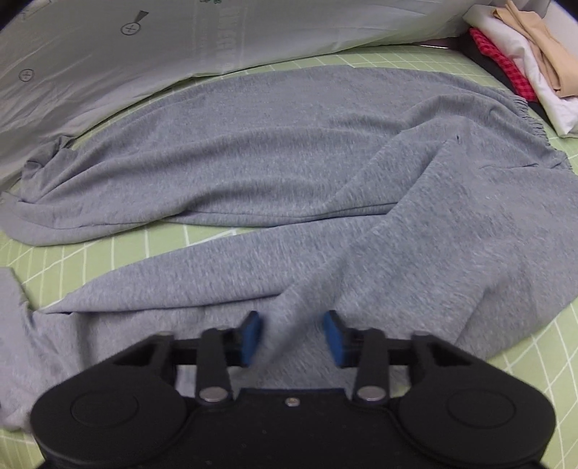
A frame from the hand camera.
Depth comparison of point 217,315 and the white pillow at 180,39: the farther is the white pillow at 180,39.
Point 348,196 is at a depth of 191 mm.
Between the white pillow at 180,39 and point 428,110, the distance is 345 mm.
Point 80,183 is at a depth of 226 mm.
Point 409,352 has a depth from the camera of 81 mm.
